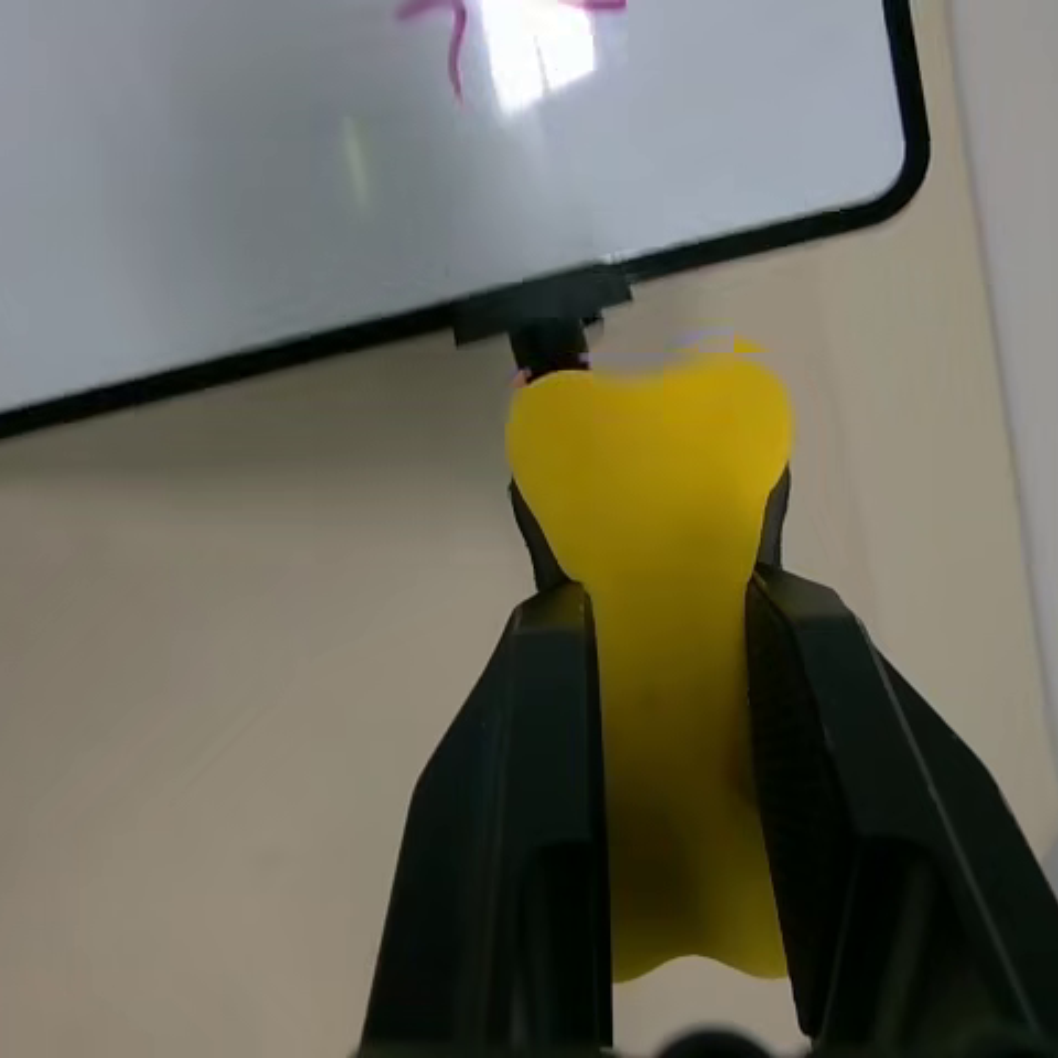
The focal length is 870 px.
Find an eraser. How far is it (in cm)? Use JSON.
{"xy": [651, 571], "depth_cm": 9.6}
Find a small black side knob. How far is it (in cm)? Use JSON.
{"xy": [547, 340], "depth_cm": 13.6}
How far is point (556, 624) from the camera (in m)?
0.078
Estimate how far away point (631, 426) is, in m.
0.101
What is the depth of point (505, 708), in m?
0.070
